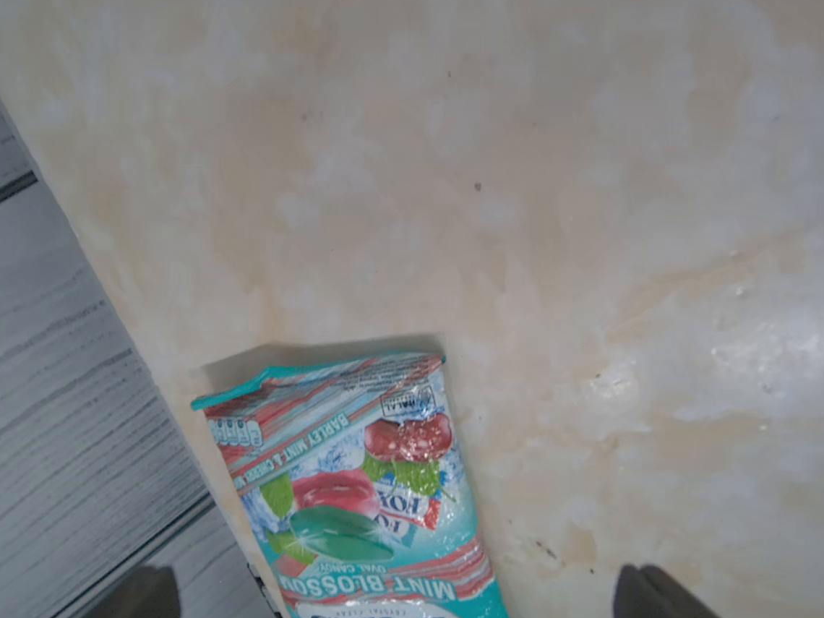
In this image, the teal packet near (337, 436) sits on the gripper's left.
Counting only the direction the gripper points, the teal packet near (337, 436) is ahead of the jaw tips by 0.09 metres.
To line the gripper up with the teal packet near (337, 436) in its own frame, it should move 0.02 metres left and 0.05 metres down.
